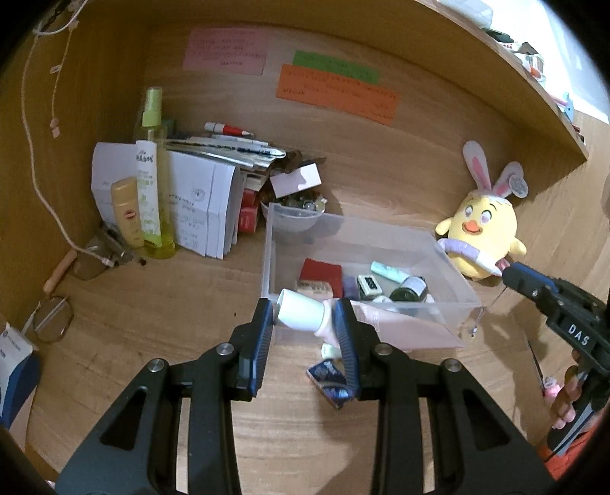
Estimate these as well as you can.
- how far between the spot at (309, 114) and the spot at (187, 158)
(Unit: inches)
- Between the spot at (309, 114) and the spot at (187, 158), the distance is 8.7 inches.
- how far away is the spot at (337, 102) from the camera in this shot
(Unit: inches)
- From the viewpoint of this photo, the spot at (337, 102) is 13.2 inches away.
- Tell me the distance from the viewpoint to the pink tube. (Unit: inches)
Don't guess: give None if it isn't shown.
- The camera sees the pink tube at a depth of 5.3 inches.
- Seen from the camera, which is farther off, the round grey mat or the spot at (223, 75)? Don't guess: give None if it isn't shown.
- None
